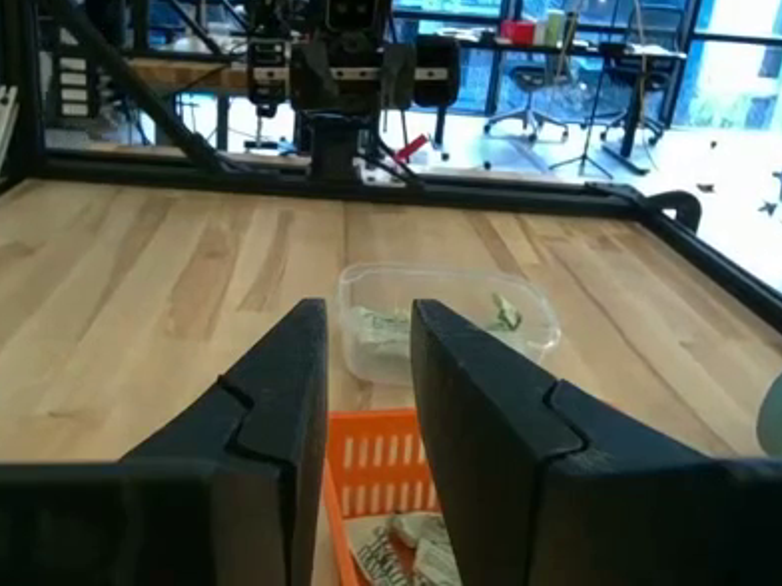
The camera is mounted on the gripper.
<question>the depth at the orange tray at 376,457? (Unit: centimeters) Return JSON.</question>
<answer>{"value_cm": 30.0}</answer>
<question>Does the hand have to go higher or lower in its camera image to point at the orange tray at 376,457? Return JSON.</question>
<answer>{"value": "down"}</answer>
